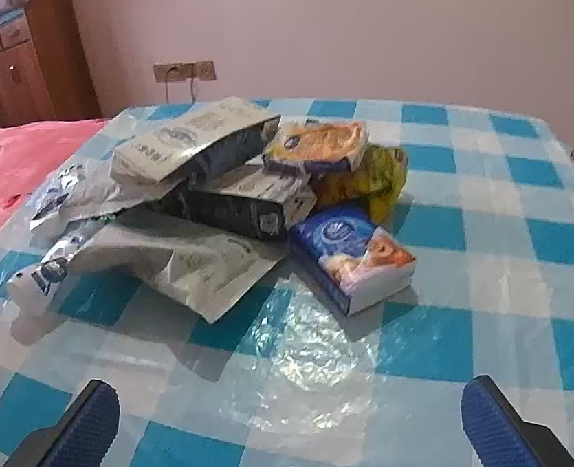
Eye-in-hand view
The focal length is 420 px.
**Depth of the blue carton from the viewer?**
26.5 cm.

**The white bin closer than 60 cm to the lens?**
Not found.

